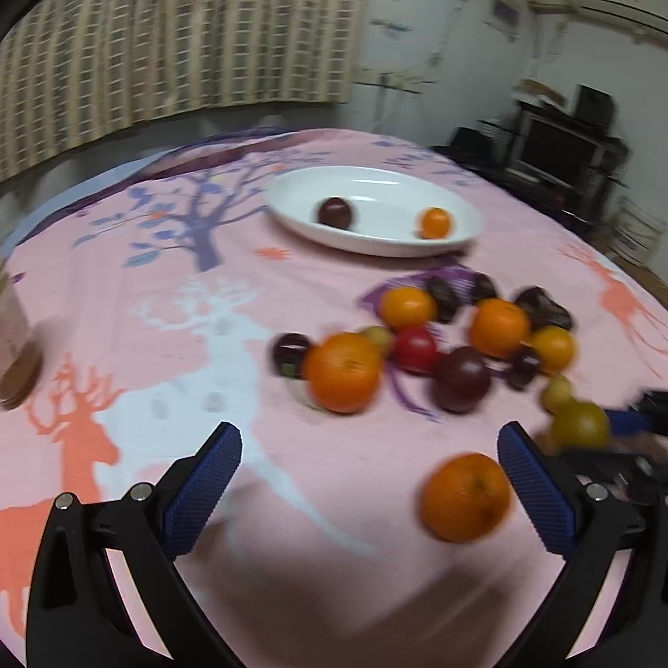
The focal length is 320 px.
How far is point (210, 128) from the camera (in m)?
0.822
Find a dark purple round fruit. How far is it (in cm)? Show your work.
Location: (463, 379)
Opposite edges: (433, 399), (486, 365)
Span in pixels = sqrt((486 - 433)^2 + (399 - 365)^2) = 63 px
True span ≈ 3.6 cm
Depth = focal length * true span / span in pixels = 320 * 3.6 / 63 = 18.3 cm
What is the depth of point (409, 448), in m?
0.164
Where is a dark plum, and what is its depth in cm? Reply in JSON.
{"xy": [289, 351], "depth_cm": 17.8}
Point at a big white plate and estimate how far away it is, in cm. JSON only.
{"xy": [388, 202], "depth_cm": 40.9}
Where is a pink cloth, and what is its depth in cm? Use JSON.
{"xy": [314, 564], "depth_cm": 11.3}
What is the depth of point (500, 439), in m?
0.109
